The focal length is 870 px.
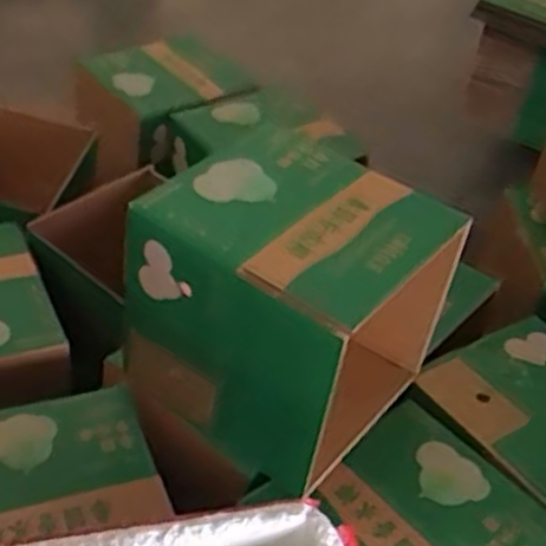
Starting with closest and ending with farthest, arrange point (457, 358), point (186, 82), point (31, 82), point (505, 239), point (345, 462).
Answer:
point (345, 462) → point (457, 358) → point (505, 239) → point (186, 82) → point (31, 82)

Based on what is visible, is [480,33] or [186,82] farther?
[480,33]

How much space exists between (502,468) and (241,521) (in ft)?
1.47

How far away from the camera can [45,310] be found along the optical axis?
1183 mm

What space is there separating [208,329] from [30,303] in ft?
1.13

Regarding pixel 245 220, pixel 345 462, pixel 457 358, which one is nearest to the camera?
pixel 245 220

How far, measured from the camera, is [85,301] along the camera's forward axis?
123.6 centimetres

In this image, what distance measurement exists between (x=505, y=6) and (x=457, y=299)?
890 millimetres

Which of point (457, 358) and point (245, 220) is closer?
point (245, 220)

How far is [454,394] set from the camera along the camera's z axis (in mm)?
1182

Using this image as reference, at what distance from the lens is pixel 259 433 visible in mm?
1011

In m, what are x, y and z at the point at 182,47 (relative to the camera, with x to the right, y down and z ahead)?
(-0.199, -0.493, 1.911)

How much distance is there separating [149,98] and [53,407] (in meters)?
0.84

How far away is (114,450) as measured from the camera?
1.01 m

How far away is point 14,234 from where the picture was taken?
1320 millimetres

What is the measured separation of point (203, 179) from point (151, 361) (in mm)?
239

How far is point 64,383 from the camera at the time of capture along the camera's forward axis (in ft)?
3.73

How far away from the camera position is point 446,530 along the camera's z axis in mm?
1003

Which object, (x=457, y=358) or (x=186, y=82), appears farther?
(x=186, y=82)

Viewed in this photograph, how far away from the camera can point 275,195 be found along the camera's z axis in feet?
3.27

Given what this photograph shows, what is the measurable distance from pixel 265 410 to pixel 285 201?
0.784 feet

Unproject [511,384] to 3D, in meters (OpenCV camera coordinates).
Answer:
(0.338, 0.159, 1.252)

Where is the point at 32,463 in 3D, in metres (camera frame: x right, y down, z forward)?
(-0.284, 0.226, 1.008)
